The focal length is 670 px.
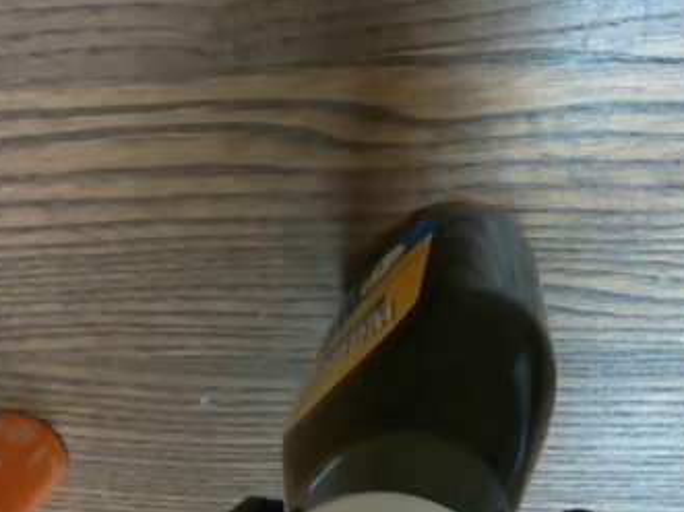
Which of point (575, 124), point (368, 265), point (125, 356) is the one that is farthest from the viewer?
point (125, 356)

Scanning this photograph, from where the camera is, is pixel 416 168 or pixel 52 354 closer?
pixel 416 168

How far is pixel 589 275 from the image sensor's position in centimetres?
15.3

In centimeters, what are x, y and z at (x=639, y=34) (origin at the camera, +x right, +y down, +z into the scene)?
(6.1, -4.5, 13.3)

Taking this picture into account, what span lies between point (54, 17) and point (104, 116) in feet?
0.074

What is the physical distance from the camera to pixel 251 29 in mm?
150

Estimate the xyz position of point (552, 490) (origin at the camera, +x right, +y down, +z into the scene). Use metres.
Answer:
(0.058, 0.065, 0.176)

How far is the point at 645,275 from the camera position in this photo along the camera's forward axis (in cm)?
15.0

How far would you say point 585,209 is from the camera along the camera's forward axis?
0.148 meters

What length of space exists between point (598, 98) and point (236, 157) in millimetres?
82

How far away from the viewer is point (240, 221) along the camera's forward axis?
0.545ft

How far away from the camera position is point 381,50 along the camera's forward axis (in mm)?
145

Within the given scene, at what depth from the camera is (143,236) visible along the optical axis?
0.567 feet

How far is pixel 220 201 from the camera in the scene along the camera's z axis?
16.5 centimetres

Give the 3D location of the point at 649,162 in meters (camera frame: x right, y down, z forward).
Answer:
(0.067, -0.021, 0.142)

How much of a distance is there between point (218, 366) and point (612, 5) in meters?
0.129

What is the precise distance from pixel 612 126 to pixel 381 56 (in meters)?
0.052

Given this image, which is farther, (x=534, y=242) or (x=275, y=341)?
(x=275, y=341)

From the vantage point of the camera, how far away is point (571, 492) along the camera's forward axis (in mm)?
175

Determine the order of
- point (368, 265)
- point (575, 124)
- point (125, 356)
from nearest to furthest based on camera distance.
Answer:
1. point (575, 124)
2. point (368, 265)
3. point (125, 356)

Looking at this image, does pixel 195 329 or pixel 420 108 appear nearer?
pixel 420 108
